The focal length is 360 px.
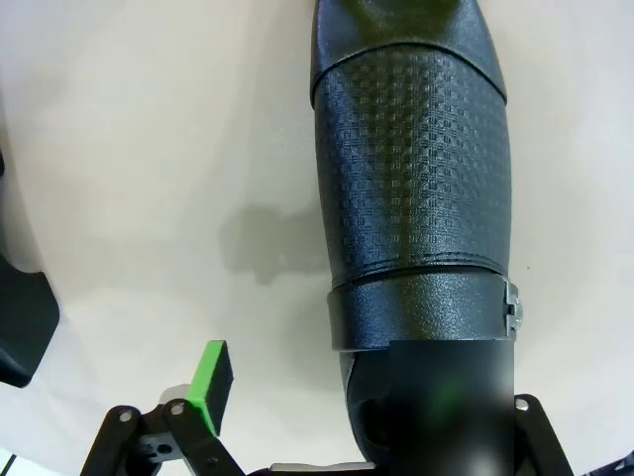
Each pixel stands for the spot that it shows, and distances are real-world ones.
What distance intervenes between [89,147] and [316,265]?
0.144 metres

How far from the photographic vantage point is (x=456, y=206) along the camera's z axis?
0.109 meters

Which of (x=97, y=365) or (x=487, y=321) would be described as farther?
(x=97, y=365)

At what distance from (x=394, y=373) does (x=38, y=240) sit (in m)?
0.240

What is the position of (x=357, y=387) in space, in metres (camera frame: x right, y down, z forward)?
(0.013, 0.047, 0.113)

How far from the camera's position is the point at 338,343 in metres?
0.124

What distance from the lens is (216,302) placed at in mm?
208

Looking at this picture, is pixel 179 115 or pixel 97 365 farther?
pixel 97 365

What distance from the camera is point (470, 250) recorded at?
0.358 feet

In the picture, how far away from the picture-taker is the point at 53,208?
18.5 centimetres

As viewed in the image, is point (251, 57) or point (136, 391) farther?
point (136, 391)

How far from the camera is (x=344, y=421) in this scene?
255 mm

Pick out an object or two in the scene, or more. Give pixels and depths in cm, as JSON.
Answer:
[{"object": "shoe", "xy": [411, 189], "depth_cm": 11.1}]

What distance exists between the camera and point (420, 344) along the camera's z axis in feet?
0.339

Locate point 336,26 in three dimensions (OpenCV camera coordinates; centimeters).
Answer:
(0.7, -8.2, 11.7)

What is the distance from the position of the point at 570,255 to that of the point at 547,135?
0.258 ft

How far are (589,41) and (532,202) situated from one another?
0.099 meters

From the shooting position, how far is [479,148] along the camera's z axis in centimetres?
11.5
